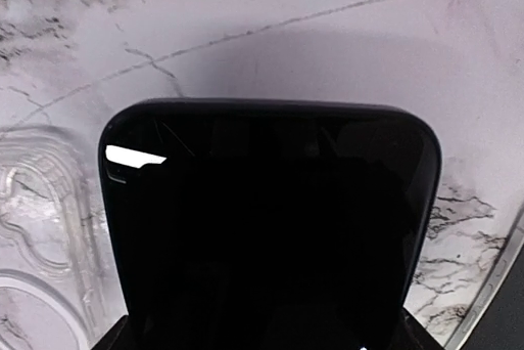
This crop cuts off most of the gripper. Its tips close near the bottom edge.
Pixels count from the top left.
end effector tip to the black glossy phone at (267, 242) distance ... 0.04m
